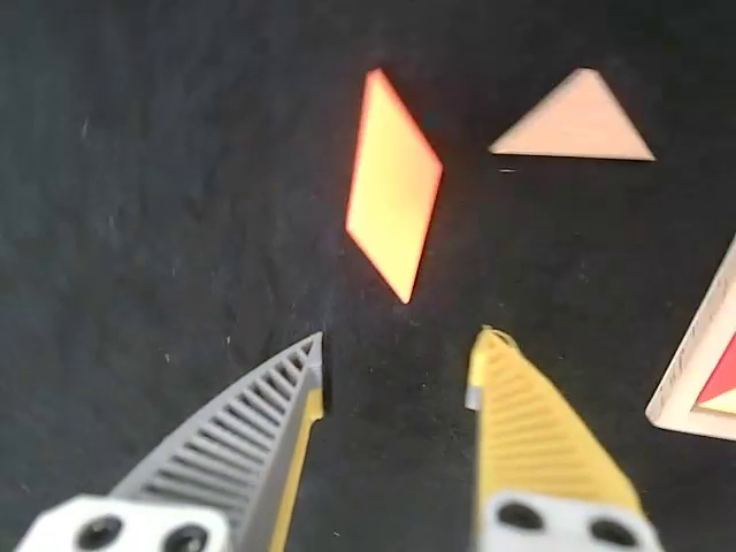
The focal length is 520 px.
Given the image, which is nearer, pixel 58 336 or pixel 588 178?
pixel 588 178

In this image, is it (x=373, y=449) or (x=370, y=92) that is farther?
(x=373, y=449)

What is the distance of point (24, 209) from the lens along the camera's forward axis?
166mm

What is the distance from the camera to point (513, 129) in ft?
0.52

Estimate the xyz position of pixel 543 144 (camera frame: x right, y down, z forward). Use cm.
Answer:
(5.5, -3.6, 15.3)

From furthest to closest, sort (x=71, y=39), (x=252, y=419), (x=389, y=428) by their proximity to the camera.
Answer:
(x=389, y=428), (x=71, y=39), (x=252, y=419)

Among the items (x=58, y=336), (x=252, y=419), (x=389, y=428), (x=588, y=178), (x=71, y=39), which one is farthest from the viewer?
(x=389, y=428)

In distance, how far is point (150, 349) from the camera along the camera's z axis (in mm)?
190

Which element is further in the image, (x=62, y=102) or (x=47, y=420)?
(x=47, y=420)

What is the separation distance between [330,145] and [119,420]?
136 millimetres

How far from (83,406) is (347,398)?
101mm

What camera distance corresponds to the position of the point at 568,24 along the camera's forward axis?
145 millimetres

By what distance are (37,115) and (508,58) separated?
0.14 metres

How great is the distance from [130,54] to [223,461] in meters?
0.12

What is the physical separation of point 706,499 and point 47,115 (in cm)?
29.8

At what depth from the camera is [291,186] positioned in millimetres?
164

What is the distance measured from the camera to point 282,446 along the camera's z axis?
94mm

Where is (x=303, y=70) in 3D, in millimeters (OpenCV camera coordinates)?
(-15, -56, 149)

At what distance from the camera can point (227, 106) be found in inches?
6.02

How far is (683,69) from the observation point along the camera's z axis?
15.0 centimetres

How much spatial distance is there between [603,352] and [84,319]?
0.614 ft

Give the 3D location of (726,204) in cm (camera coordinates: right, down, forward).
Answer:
(12.0, -2.1, 16.9)

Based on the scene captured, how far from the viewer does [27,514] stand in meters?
0.23
